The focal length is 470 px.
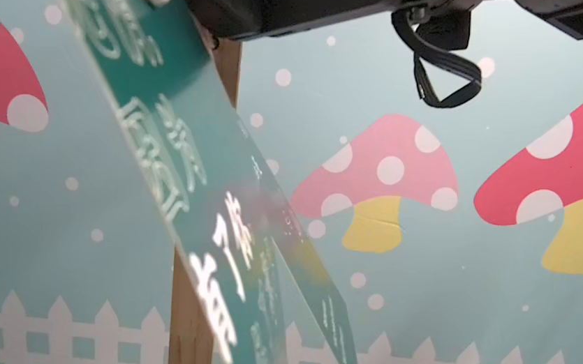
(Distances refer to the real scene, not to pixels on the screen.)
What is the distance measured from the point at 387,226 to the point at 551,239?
205 mm

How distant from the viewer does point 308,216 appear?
568 mm

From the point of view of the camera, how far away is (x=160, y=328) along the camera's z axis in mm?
589

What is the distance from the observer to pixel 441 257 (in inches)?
23.14

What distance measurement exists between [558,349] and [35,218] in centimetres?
69.1

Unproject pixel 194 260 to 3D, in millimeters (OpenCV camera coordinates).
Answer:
(-15, 11, 69)

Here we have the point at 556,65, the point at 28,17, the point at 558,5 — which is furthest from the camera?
the point at 556,65

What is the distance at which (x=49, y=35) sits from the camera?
20.26 inches

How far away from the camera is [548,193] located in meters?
0.579

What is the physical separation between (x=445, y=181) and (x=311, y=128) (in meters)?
0.171

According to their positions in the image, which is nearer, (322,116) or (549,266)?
(322,116)

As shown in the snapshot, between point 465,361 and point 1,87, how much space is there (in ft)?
2.146

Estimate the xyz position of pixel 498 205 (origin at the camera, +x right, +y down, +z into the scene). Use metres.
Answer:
(0.248, 0.029, 0.578)

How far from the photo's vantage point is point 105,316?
0.582 metres

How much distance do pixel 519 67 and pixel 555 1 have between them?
0.360 m

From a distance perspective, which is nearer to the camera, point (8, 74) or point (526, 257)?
point (8, 74)

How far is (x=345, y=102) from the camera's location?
1.783ft

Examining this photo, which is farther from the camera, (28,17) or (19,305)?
(19,305)

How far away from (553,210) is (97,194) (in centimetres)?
55.1

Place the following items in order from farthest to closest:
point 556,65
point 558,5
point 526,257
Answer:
point 526,257 → point 556,65 → point 558,5

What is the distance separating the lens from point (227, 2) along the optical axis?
14.9 cm

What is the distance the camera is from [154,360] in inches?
23.52

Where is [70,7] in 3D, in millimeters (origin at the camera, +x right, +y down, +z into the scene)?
(-32, -23, 67)
